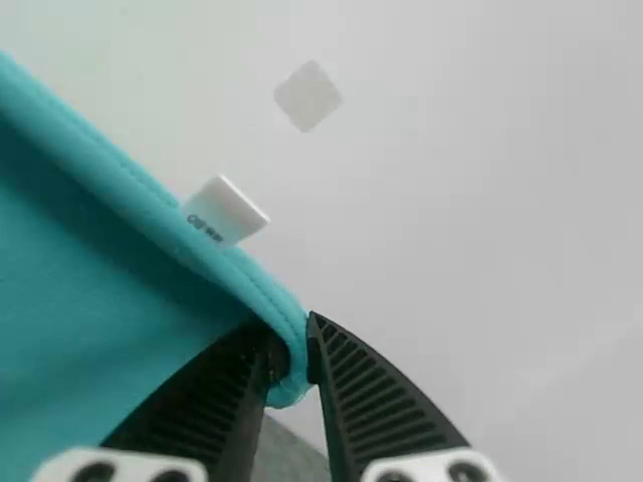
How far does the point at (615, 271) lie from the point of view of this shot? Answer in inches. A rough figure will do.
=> ~20 in
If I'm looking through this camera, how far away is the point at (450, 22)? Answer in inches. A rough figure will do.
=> ~16 in
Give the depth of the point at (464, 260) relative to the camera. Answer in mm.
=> ~491 mm
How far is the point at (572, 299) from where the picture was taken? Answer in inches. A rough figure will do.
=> ~20 in
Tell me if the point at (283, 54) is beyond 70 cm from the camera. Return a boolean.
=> False
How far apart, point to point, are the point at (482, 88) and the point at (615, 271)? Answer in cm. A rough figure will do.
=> ~26 cm
